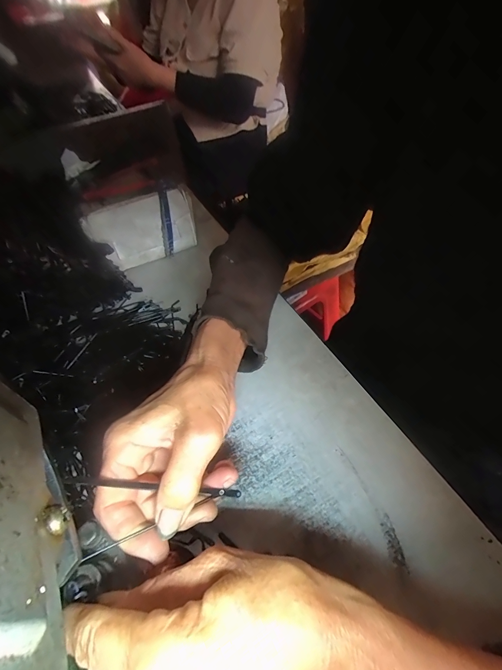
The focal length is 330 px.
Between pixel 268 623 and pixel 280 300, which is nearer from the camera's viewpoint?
pixel 268 623

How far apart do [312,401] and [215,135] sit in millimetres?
818

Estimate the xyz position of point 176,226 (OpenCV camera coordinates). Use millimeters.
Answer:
(-92, -134, 413)

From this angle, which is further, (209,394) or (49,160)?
(49,160)

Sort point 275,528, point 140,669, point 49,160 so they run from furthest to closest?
point 49,160 > point 275,528 > point 140,669

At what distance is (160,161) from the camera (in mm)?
497

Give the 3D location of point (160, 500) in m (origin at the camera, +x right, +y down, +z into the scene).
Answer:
(-0.050, 0.091, 0.183)

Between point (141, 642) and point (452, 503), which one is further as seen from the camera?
point (452, 503)

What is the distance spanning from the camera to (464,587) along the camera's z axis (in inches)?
8.07

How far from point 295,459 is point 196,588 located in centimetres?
13.0

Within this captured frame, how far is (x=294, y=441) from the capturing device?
272 mm

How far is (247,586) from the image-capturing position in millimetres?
136

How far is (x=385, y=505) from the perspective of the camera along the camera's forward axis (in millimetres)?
237

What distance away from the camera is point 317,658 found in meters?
0.127

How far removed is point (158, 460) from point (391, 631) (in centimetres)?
14.7

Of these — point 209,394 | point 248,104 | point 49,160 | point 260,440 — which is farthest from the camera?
point 248,104

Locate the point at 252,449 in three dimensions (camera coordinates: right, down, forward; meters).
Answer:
(0.001, 0.093, 0.270)

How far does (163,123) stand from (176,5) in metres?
0.650

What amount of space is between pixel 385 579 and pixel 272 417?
13.1cm

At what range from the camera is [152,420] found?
0.200 meters

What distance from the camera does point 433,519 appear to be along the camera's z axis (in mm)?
229

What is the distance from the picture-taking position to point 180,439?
191 millimetres

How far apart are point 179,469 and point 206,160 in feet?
2.668
